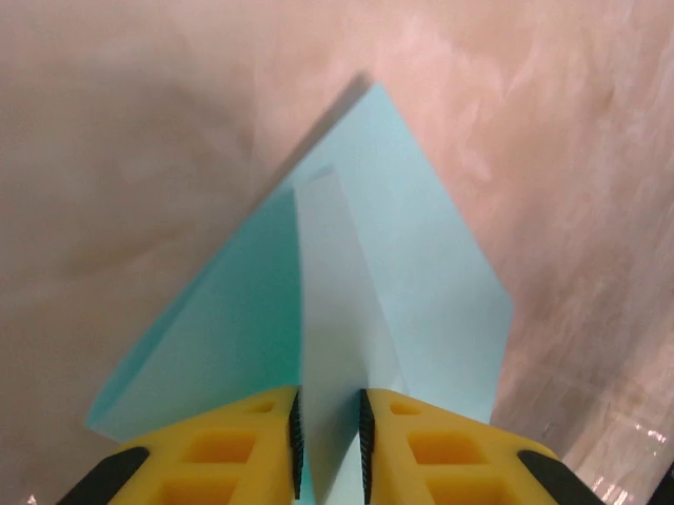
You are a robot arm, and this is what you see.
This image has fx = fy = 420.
Query: Is the teal paper sheet @ column 223, row 344 less than 1 cm away from the gripper tips or not? (yes/no)
Result: No
